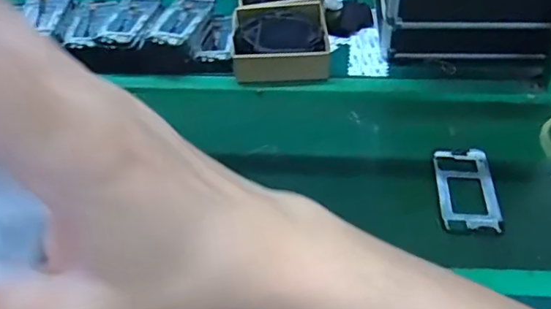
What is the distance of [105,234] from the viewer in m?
0.156

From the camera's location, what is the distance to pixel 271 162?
32.66 inches

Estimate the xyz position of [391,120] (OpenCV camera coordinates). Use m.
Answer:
(0.185, -0.055, 0.834)

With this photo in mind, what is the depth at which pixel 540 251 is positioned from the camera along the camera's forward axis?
2.067ft

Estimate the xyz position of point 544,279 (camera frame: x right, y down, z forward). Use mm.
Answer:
(306, 142, 585)

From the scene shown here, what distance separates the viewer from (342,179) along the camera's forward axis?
779mm

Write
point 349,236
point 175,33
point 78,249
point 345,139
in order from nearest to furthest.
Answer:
point 78,249 → point 349,236 → point 345,139 → point 175,33

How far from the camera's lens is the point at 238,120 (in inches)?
34.41

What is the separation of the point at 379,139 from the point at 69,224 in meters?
0.697

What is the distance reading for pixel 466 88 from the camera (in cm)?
88.9

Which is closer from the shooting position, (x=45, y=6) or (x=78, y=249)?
(x=78, y=249)

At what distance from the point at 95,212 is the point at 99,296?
29mm

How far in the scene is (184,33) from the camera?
0.923 meters

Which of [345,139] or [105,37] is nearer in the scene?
[345,139]

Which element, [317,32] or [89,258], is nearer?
[89,258]

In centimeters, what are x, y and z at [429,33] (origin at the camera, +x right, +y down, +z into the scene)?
(26.6, -21.0, 89.7)

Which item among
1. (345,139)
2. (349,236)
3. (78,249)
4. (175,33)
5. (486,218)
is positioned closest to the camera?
(78,249)

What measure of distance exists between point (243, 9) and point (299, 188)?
1.362 ft

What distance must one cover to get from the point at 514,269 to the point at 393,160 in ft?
0.800

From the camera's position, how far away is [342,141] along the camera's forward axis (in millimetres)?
821

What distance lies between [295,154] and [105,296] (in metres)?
0.675

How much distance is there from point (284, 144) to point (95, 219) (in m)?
0.690

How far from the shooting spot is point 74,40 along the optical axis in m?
0.953
